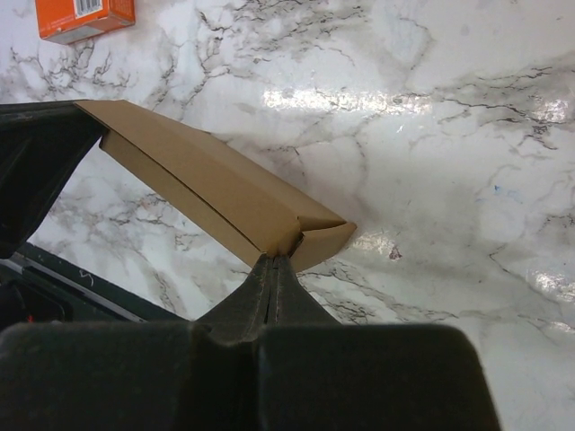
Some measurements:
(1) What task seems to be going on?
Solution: A gripper seems to be handling or folding a brown cardboard box.
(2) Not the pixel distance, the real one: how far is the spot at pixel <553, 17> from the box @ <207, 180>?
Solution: Roughly 17.5 centimetres
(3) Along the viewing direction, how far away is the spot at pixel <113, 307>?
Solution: Roughly 36.4 centimetres
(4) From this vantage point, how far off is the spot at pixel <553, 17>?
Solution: Roughly 15.9 centimetres
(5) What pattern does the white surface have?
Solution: Grey marble veining
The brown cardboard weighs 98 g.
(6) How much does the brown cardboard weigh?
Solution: The brown cardboard weighs 98 g.
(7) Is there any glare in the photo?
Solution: Yes, bright light reflects off the glossy white surface in several spots.
